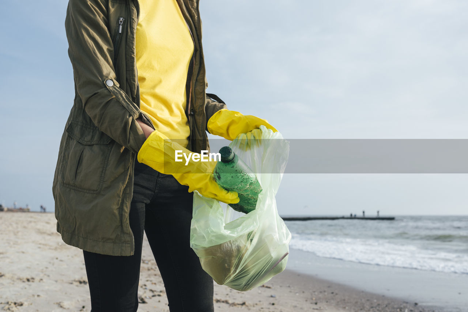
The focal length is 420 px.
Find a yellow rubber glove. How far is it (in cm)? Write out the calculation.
Location: (183, 168)
Edges: (144, 143), (237, 202)
Apparent span = √((237 - 144)² + (202 - 143)²) = 110 px
Physical span ≈ 27.3 cm
Depth = focal length × physical span / apparent span = 420 × 27.3 / 110 = 104.2 cm
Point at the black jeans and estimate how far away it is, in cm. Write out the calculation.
Location: (166, 248)
Edges: (135, 310), (172, 176)
Apparent span = √((172 - 135)² + (310 - 176)²) = 139 px
Physical span ≈ 37.8 cm
Depth = focal length × physical span / apparent span = 420 × 37.8 / 139 = 114.2 cm
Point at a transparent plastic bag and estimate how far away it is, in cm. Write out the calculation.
Location: (243, 233)
Edges: (229, 286), (270, 130)
Apparent span = √((270 - 229)² + (286 - 130)²) = 161 px
Physical span ≈ 41.9 cm
Depth = focal length × physical span / apparent span = 420 × 41.9 / 161 = 109.3 cm
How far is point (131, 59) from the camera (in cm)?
108.9
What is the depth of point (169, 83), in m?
1.20
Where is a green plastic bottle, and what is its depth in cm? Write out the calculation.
Location: (237, 180)
Edges: (220, 149), (253, 209)
Apparent span = √((253 - 220)² + (209 - 149)²) = 68 px
Physical span ≈ 17.4 cm
Depth = focal length × physical span / apparent span = 420 × 17.4 / 68 = 107.5 cm
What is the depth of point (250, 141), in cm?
129.0
